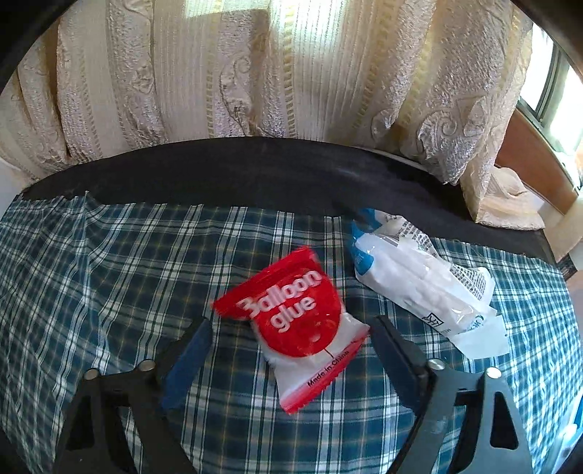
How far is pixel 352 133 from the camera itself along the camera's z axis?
0.687 ft

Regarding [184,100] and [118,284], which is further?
[184,100]

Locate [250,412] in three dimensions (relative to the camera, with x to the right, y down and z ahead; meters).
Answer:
(-0.023, 0.084, 0.098)

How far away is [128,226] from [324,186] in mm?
184

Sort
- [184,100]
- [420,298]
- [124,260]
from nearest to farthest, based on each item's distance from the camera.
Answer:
[420,298], [124,260], [184,100]

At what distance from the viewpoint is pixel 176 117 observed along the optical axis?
0.193m

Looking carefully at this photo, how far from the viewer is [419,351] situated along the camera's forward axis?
0.246 ft

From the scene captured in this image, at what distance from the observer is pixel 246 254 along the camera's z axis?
0.155 meters

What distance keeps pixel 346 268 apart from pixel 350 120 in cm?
14.7

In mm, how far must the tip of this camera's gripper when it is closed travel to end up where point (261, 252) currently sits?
50

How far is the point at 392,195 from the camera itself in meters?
0.207

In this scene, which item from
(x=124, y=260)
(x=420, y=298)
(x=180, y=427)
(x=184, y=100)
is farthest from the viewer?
(x=184, y=100)

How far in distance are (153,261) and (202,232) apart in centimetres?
4.4

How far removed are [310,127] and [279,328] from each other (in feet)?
0.671

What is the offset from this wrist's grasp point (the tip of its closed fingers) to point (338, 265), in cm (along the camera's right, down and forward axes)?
(3.2, -2.8, 2.6)

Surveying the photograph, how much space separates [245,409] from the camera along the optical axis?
3.89 inches

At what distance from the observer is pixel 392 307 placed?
0.466 ft

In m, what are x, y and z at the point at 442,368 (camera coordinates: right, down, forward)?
(0.056, 0.042, 0.063)

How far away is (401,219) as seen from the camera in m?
0.136

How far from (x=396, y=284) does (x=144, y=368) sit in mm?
132

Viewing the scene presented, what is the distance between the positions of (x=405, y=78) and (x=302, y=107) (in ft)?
0.344

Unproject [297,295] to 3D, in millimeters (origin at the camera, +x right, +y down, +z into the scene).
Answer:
(2, 20, 112)

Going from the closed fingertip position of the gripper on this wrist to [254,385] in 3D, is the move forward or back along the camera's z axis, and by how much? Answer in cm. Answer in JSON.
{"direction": "back", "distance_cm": 2.3}

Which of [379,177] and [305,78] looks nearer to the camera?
[305,78]

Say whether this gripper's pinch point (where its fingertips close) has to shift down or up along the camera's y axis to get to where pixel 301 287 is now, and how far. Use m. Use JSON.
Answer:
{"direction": "up", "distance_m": 0.019}

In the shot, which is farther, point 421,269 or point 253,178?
point 253,178

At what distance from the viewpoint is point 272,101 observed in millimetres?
179
